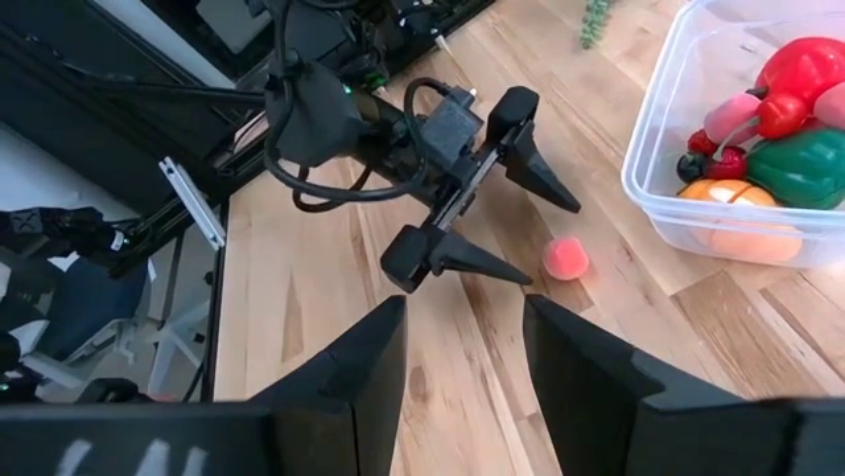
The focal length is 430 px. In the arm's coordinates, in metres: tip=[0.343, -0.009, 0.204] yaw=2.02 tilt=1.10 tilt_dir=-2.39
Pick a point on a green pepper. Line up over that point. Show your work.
Green pepper: at (796, 164)
Where the gripper would land: (632, 459)
Error right in the image ≈ 0.136 m
Error up in the image ≈ 0.133 m
Image right, in the arm's axes = (cos(yaw), sin(yaw)) = (cos(2.02), sin(2.02)) = (-0.434, 0.901)
Image up, in the arm's axes = (-sin(yaw), cos(yaw)) = (-0.901, -0.434)
Move = error right · image right + error up · image up = 0.136 · (-0.434, 0.901) + 0.133 · (-0.901, -0.434) = (-0.179, 0.065) m
Target = tip + move = (0.343, -0.009) + (-0.179, 0.065) = (0.164, 0.056) m
Distance to move = √((-0.179)² + 0.065²) = 0.190 m
Lined up before moving (within 0.02 m)? 0.190 ≥ 0.02, so no
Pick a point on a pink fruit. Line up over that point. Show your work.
Pink fruit: at (734, 113)
Where the gripper would land: (632, 459)
Error right in the image ≈ 0.123 m
Error up in the image ≈ 0.182 m
Image right, in the arm's axes = (cos(yaw), sin(yaw)) = (cos(2.02), sin(2.02)) = (-0.434, 0.901)
Image up, in the arm's axes = (-sin(yaw), cos(yaw)) = (-0.901, -0.434)
Move = error right · image right + error up · image up = 0.123 · (-0.434, 0.901) + 0.182 · (-0.901, -0.434) = (-0.217, 0.032) m
Target = tip + move = (0.343, -0.009) + (-0.217, 0.032) = (0.126, 0.023) m
Distance to move = √((-0.217)² + 0.032²) = 0.219 m
Lined up before moving (within 0.02 m)? 0.219 ≥ 0.02, so no
